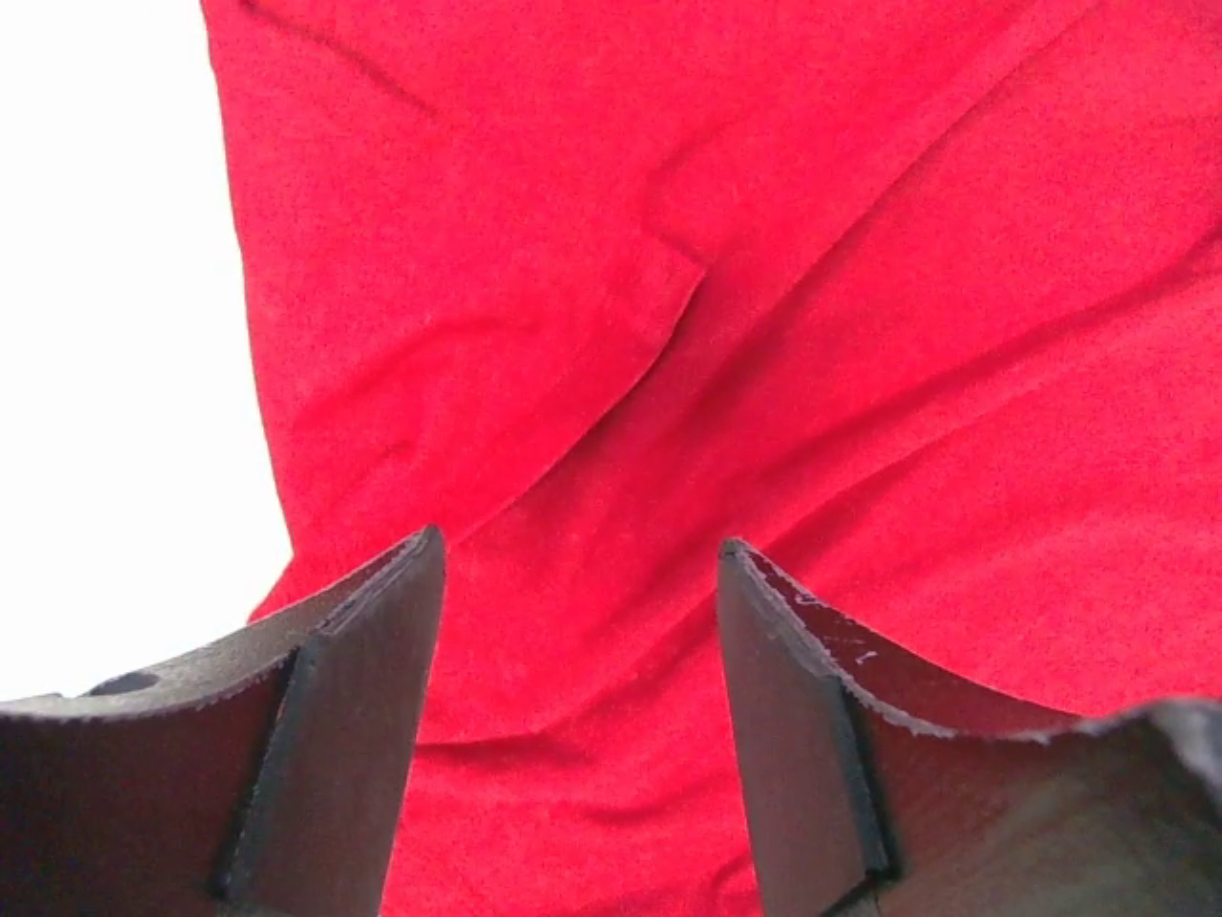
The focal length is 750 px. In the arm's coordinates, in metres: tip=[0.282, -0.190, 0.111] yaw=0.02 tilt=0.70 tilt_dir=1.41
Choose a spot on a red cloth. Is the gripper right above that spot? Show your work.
Red cloth: at (842, 285)
Spot straight below the gripper: (549, 467)
Offset right in the picture ~ 0.096 m
Offset up in the picture ~ 0.057 m
Picture right, in the arm's axes = (cos(yaw), sin(yaw)) = (cos(0.02), sin(0.02)) = (1.000, 0.020)
Picture up, in the arm's axes = (-sin(yaw), cos(yaw)) = (-0.020, 1.000)
Move = offset right * picture right + offset up * picture up = 0.096 * (1.000, 0.020) + 0.057 * (-0.020, 1.000) = (0.095, 0.059) m
Goal = tip + move = (0.282, -0.190) + (0.095, 0.059) = (0.377, -0.131) m
Distance to move = sqrt(0.095**2 + 0.059**2) = 0.112 m
Lined up (within 0.02 m)? 0.112 >= 0.02, so no
